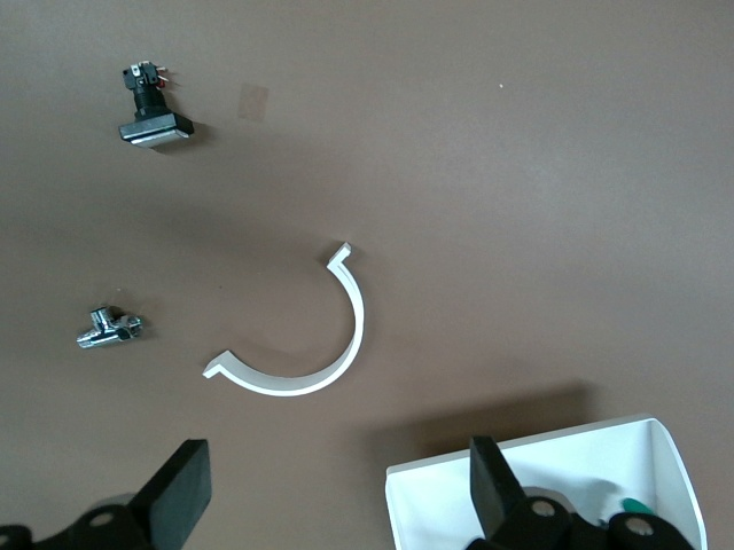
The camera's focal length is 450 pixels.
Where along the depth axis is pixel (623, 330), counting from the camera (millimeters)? Approximately 451mm.
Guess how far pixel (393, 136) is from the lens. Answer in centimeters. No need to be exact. Somewhere near 40cm.
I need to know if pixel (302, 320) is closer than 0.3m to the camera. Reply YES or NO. NO.
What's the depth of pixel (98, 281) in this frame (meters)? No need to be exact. About 0.43m.
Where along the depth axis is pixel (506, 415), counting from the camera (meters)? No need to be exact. Its depth is about 0.48m.
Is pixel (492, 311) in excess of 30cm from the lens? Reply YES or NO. YES.
